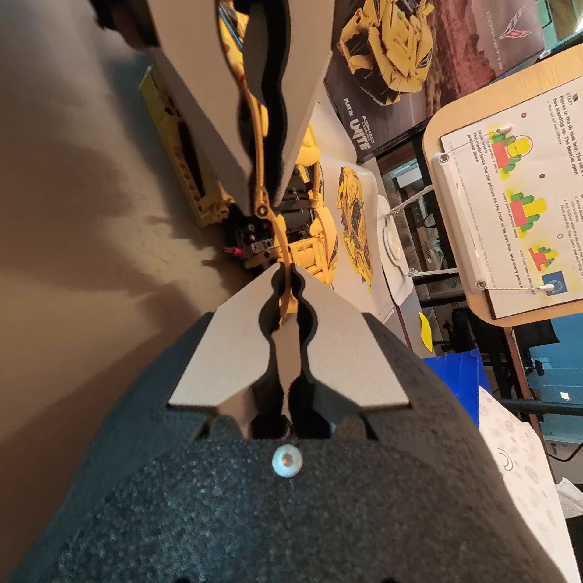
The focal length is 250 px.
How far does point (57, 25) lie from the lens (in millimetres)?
140

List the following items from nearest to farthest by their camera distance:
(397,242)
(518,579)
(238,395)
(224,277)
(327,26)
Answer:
(518,579), (238,395), (327,26), (224,277), (397,242)

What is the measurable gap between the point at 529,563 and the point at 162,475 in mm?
65

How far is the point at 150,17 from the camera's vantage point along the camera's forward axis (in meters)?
0.069

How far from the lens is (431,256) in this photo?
3556mm

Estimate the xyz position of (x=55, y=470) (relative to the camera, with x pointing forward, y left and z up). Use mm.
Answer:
(103, 99, -75)

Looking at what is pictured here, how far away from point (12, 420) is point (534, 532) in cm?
51.5

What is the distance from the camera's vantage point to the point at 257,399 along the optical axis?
2.74 inches

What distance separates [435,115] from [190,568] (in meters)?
0.502

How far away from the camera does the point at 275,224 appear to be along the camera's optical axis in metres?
0.131

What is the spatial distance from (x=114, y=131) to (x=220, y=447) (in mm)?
190

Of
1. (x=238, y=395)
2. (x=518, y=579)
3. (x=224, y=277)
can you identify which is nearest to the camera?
(x=518, y=579)

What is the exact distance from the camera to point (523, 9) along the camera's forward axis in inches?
12.18

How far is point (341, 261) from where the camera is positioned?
334 mm

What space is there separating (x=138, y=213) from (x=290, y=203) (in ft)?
0.356

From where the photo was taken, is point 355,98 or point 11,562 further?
point 355,98

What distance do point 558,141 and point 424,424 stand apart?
484 mm

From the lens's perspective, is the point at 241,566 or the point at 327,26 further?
the point at 327,26

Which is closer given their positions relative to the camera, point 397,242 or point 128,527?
point 128,527

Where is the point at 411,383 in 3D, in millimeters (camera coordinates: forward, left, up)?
(69, -34, -26)

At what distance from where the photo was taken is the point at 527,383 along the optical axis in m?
1.415

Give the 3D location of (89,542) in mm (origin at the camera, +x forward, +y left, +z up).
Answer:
(40, 33, -41)

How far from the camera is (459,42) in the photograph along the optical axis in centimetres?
34.6
